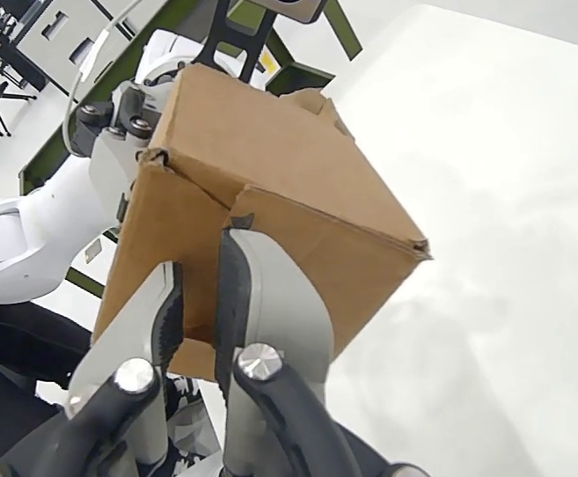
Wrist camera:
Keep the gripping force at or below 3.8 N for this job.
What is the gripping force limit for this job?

3.8 N

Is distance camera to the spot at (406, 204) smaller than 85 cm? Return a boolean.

true

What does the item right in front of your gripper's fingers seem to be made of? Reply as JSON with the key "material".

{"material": "cardboard"}

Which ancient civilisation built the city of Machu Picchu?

The Inca built Machu Picchu in the 15th century.

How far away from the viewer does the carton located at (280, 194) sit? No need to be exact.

13 cm

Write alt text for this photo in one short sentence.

A robot gripper's two fingers reach toward a brown cardboard box above a white surface.

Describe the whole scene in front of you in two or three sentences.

Your two grey gripper fingers are at a brown cardboard box with worn corners. Another white and grey robot arm is behind the box on the left, and a plain white surface fills the right side. Dark green framing and a pale floor can be seen in the background.

